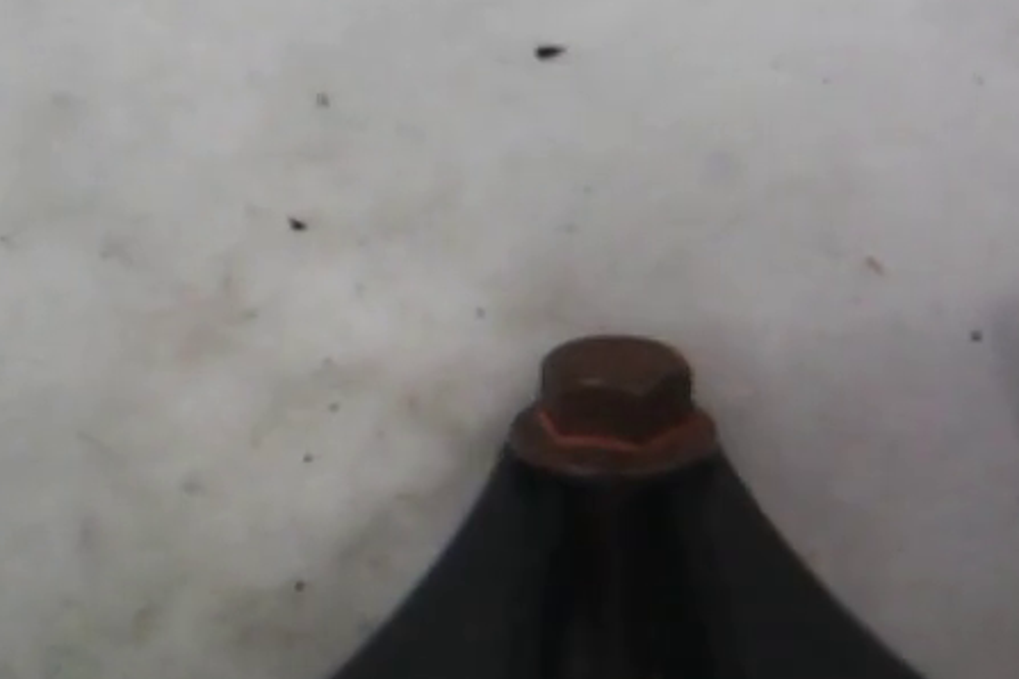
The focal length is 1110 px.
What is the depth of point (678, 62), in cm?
11.1
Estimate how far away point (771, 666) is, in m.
0.074
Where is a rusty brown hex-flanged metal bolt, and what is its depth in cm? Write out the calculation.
Pixel: (612, 402)
Edges: (525, 408), (703, 408)
Size in the image = 703 - 525 = 178 px
Physical size ~ 1.8 cm
Distance from the camera = focal length * physical size / size in the image = 1110 * 1.8 / 178 = 11.2 cm
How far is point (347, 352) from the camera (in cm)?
11.3
